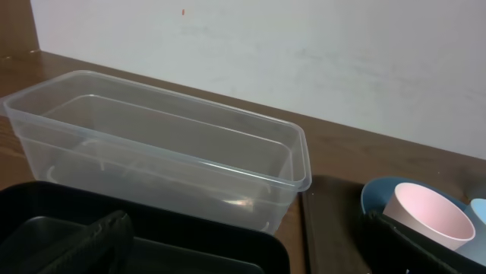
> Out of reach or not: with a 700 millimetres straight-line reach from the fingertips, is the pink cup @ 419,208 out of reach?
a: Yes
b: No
b: No
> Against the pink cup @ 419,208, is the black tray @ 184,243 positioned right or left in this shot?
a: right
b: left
b: left
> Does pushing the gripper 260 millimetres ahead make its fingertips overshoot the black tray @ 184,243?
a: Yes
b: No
a: Yes
